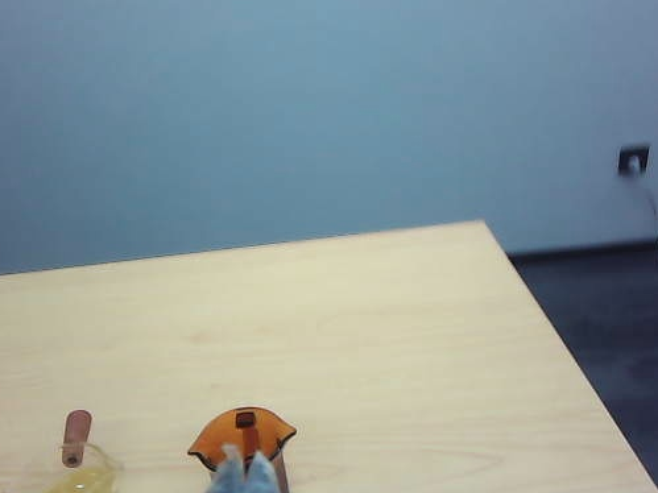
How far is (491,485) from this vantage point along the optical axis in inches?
16.65

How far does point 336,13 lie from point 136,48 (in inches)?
22.49

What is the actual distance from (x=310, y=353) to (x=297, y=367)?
21mm

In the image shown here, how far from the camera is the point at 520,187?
6.587 ft

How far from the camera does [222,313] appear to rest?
2.131 feet

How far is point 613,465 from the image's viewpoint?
429mm

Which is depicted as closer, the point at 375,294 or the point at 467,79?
the point at 375,294

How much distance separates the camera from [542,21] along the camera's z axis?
1.76 metres

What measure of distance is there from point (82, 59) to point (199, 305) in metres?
1.28

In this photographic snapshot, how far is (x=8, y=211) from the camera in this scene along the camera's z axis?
1889 mm

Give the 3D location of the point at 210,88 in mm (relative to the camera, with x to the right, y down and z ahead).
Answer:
(-347, -461, 1737)

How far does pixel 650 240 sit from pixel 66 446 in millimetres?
2159

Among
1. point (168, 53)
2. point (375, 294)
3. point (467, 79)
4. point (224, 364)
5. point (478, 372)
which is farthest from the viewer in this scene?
point (467, 79)

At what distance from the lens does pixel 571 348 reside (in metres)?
1.80

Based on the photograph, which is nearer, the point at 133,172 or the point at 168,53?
the point at 168,53

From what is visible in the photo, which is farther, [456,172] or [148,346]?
[456,172]

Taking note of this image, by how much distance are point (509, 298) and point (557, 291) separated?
1.55m

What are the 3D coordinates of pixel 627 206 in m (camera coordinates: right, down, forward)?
(1.001, -0.136, 2.074)

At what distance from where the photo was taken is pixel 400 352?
0.56 m

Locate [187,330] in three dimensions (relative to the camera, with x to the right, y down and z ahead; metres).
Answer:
(-0.149, 0.088, 0.627)

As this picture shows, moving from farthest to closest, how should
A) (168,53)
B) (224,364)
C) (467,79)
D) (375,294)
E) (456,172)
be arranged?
(456,172)
(467,79)
(168,53)
(375,294)
(224,364)

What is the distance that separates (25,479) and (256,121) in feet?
4.75

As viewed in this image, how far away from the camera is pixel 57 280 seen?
2.487ft
